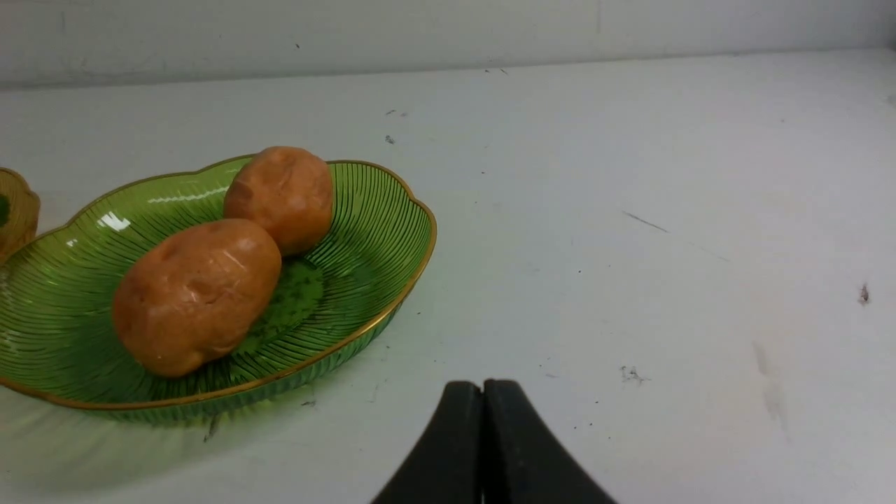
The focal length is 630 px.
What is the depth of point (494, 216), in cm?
45.4
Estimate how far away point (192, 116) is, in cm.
65.4
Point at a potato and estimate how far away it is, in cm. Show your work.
Location: (194, 291)
Opposite edges: (128, 350), (270, 237)
Span in pixels = sqrt((270 - 128)**2 + (350 - 237)**2) = 181 px
True span ~ 8.8 cm
Distance from the camera = focal length * true span / span in pixels = 630 * 8.8 / 181 = 30.6 cm
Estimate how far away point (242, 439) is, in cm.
30.2
